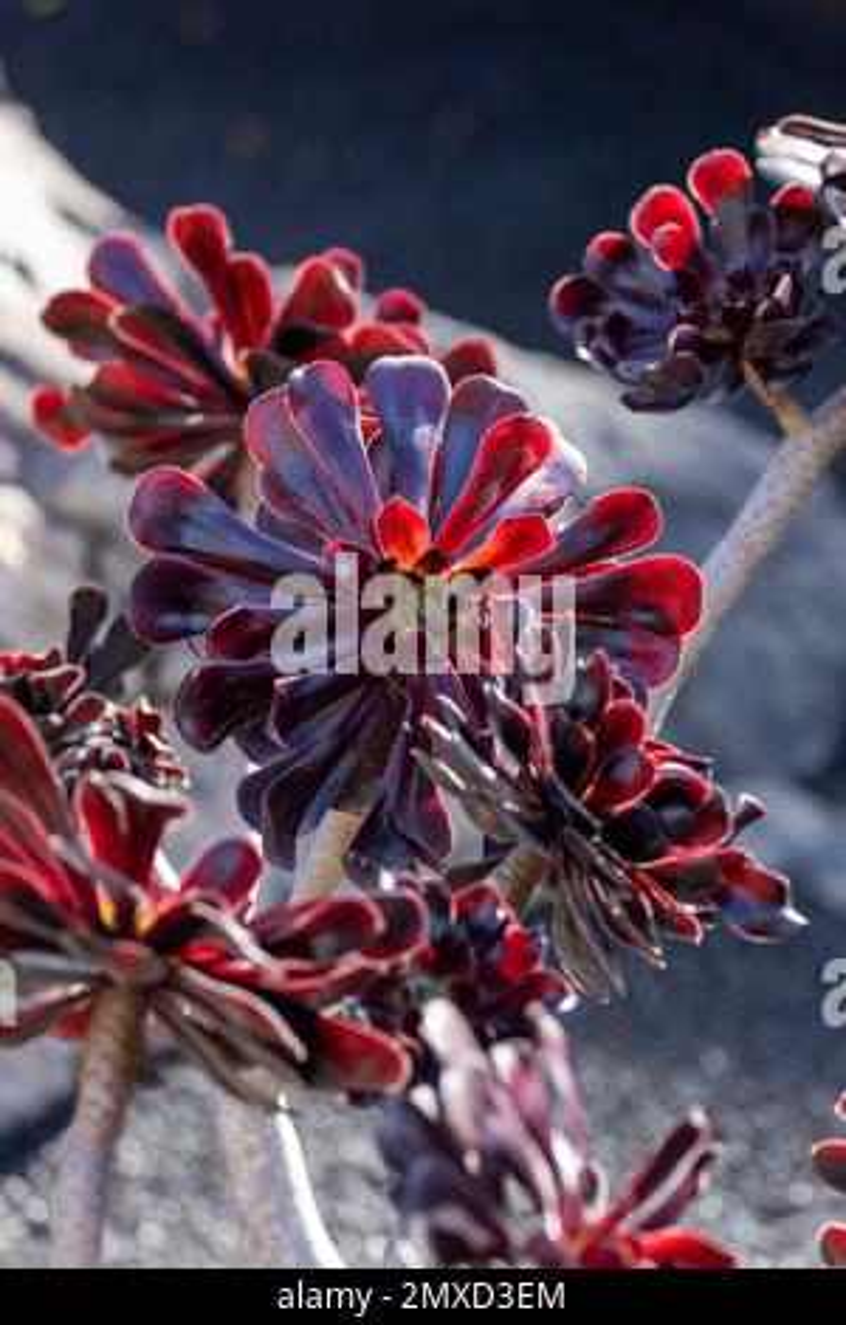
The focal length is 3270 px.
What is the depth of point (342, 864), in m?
0.973
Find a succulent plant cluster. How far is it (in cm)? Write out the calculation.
Position in the image: (215, 348)
Endpoints: (40, 393), (486, 342)
Apparent size = sqrt((486 - 40)^2 + (393 - 342)^2) = 449 px
Real size ≈ 16.3 cm
Distance = focal length * real size / apparent size = 3270 * 16.3 / 449 = 118.7 cm
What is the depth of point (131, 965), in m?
0.799
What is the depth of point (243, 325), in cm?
120.0
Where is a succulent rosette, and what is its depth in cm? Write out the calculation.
Position in the image: (407, 531)
Endpoints: (181, 689), (638, 491)
Apparent size = sqrt((638 - 181)^2 + (689 - 491)^2) = 498 px
Real size ≈ 14.3 cm
Distance = focal length * real size / apparent size = 3270 * 14.3 / 498 = 93.9 cm
